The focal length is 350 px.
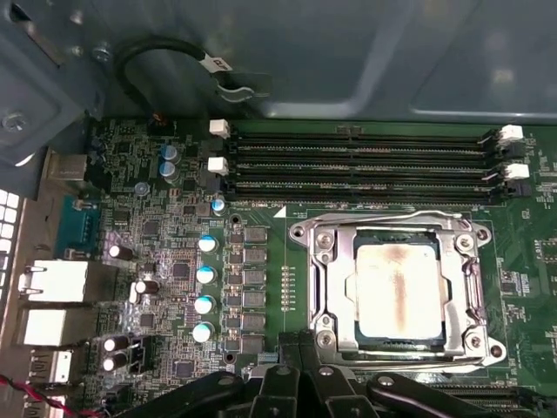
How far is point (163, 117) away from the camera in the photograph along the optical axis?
174 mm

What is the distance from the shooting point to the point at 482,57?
0.142 metres

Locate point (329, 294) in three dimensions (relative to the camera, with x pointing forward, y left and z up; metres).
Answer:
(0.163, -0.025, -0.039)

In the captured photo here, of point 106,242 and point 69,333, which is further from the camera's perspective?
point 106,242

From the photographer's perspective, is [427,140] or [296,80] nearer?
[296,80]

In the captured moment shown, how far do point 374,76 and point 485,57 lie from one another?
0.044m

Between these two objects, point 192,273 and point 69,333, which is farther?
point 192,273

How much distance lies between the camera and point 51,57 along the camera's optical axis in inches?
4.52

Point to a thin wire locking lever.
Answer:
(392,217)

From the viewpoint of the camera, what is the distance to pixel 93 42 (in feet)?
0.430

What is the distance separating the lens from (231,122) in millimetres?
189

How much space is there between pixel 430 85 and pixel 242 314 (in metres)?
0.139

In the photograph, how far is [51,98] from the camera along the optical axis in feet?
0.400

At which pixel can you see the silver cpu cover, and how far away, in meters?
(338, 271), 0.165 meters

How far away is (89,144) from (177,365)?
12.1cm

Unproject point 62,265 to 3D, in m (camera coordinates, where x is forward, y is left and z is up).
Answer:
(0.141, 0.088, -0.022)

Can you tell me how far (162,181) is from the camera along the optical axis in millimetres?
181

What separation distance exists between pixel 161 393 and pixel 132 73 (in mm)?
144

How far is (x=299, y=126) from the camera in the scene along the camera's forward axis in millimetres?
187
